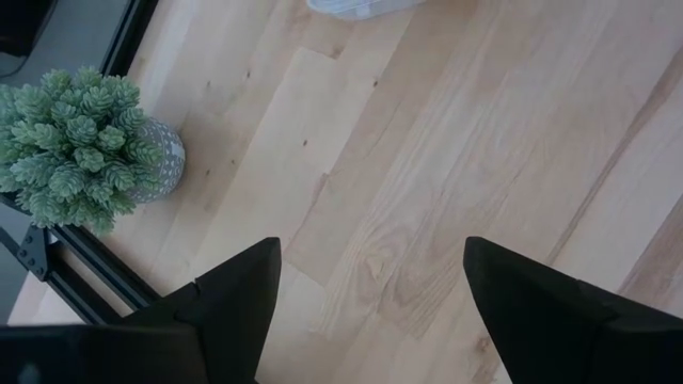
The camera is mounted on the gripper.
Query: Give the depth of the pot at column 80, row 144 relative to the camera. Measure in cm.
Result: 27.4 cm
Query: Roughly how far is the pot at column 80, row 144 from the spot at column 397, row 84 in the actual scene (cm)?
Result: 26.6 cm
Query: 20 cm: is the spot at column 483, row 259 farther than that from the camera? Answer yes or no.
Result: no
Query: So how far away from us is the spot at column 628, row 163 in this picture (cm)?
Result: 24.2 cm
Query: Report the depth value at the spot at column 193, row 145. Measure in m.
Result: 0.379 m
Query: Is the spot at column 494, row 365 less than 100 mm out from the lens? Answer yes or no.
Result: no
